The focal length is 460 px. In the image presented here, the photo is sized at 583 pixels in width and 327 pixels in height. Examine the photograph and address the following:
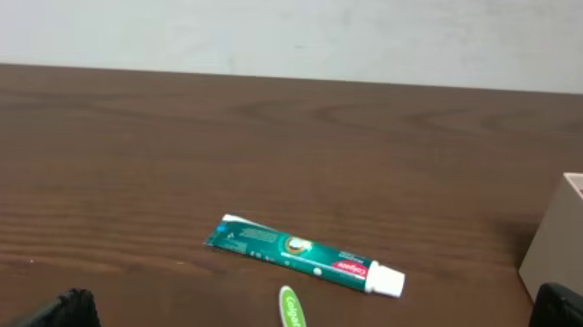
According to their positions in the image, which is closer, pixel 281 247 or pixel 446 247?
pixel 281 247

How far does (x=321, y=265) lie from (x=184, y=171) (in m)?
0.171

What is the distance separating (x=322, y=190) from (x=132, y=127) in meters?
0.216

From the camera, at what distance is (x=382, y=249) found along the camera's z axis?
0.352 m

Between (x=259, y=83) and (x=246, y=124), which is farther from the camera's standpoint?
(x=259, y=83)

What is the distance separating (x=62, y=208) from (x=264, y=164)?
0.576ft

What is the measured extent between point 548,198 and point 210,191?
31.2 cm

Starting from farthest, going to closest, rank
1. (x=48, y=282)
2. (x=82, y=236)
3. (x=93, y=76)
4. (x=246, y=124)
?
(x=93, y=76)
(x=246, y=124)
(x=82, y=236)
(x=48, y=282)

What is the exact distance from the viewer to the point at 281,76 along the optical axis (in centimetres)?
61.3

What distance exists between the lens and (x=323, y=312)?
0.983 feet

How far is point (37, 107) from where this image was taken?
1.653ft

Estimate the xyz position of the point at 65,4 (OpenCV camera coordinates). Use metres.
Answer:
(-0.278, -0.195, 0.559)

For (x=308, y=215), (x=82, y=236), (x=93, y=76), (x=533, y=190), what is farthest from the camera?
(x=93, y=76)

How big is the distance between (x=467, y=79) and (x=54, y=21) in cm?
54.5

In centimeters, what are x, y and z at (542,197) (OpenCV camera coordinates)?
(23.6, 3.2, 42.1)

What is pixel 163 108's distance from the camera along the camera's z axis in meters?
0.519

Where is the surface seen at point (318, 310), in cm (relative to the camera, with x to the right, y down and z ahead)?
(1.8, 9.6, 30.0)

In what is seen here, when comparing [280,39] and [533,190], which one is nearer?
[533,190]

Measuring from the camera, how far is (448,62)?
603mm

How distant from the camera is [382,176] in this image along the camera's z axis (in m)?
0.434

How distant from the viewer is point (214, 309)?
0.975 feet

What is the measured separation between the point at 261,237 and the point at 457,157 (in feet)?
0.799

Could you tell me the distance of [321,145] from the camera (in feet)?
1.557
